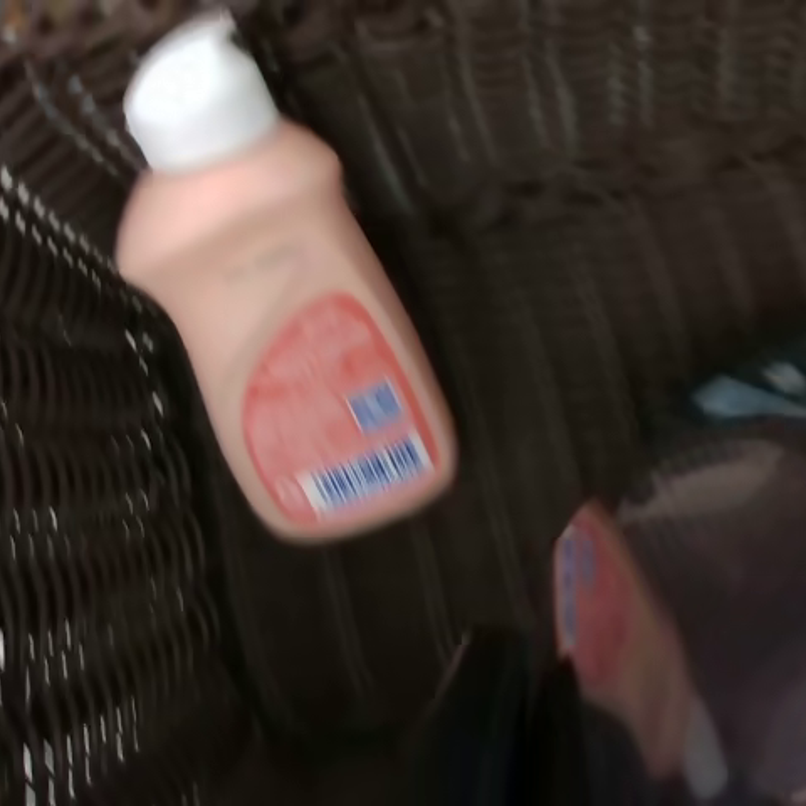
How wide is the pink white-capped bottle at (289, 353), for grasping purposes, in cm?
4.4
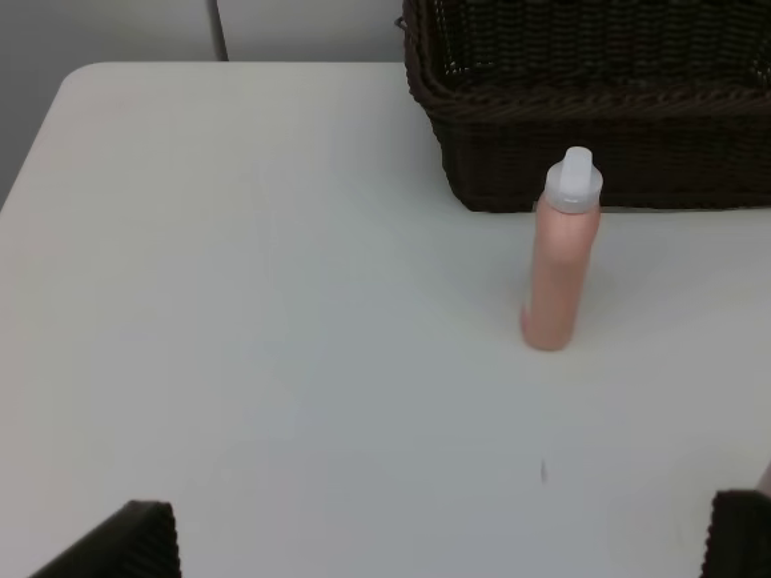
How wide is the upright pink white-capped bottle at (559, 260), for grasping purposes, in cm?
2.9
